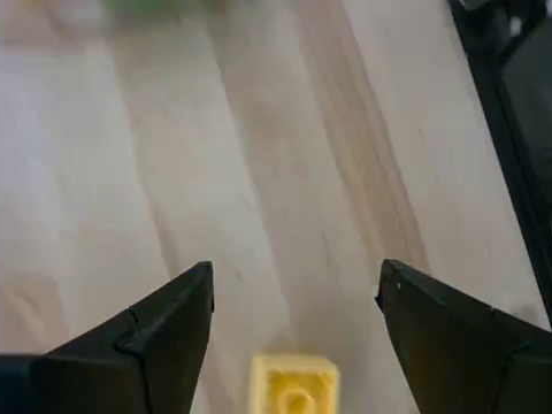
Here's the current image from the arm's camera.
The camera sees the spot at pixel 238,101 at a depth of 17 centimeters.
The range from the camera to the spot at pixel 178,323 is 7 centimeters.
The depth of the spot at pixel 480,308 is 8 centimeters.
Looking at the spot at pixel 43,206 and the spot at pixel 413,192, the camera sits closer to the spot at pixel 43,206.
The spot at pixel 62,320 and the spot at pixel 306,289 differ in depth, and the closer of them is the spot at pixel 62,320.
